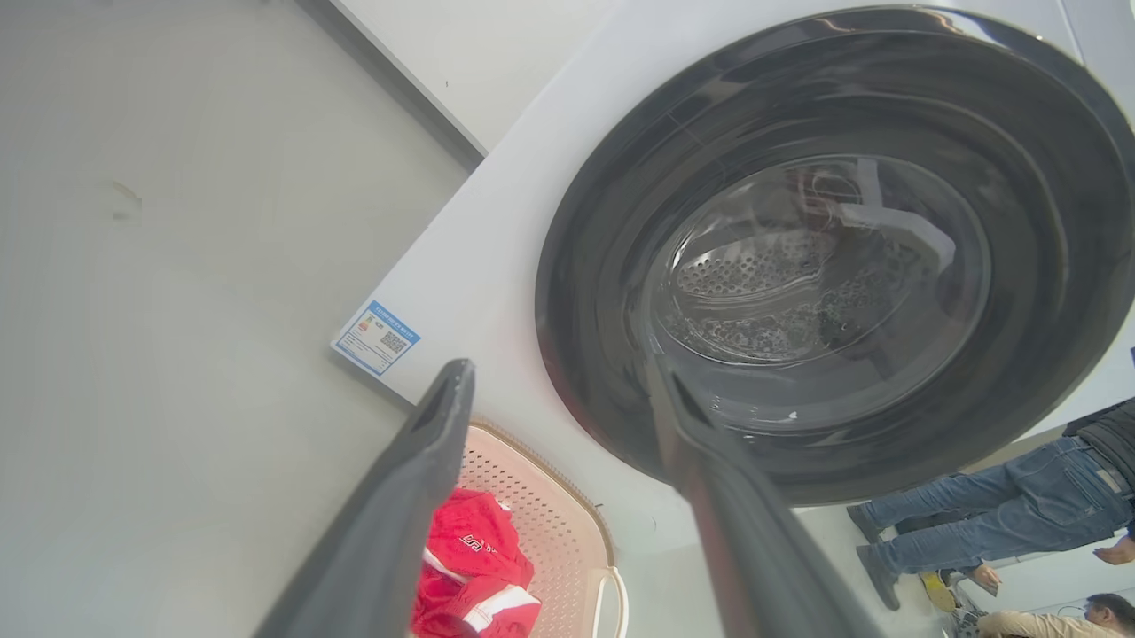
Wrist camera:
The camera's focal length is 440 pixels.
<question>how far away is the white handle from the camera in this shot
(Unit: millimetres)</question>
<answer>522</answer>
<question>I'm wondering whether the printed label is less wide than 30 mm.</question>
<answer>no</answer>
